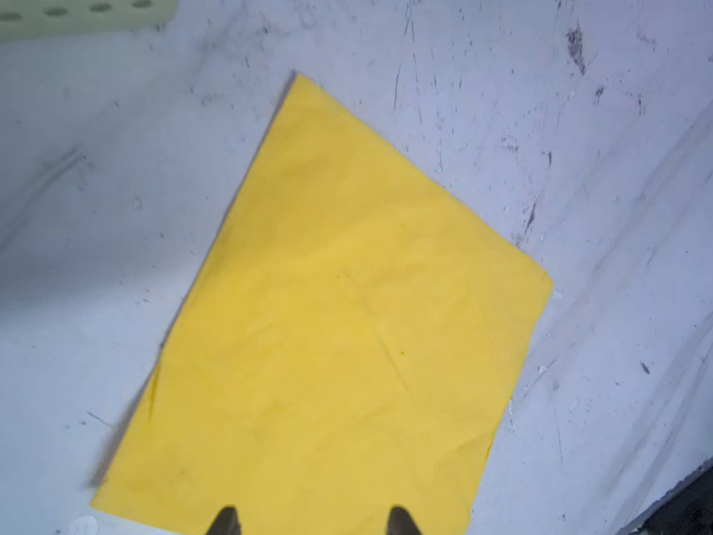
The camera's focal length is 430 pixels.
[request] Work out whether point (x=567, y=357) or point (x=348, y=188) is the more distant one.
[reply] Point (x=567, y=357)
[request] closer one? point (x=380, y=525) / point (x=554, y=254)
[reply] Point (x=380, y=525)
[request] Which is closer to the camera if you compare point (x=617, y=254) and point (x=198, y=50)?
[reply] Point (x=198, y=50)
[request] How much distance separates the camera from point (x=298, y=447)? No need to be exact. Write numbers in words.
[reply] Two hundred nine millimetres
